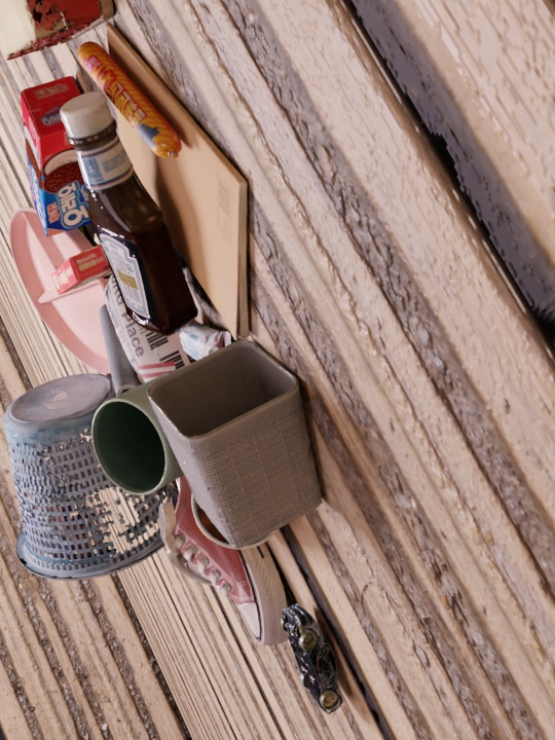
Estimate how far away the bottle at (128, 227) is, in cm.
73.7
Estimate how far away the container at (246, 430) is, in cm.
69.0
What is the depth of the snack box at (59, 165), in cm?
95.9
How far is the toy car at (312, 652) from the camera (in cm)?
85.2
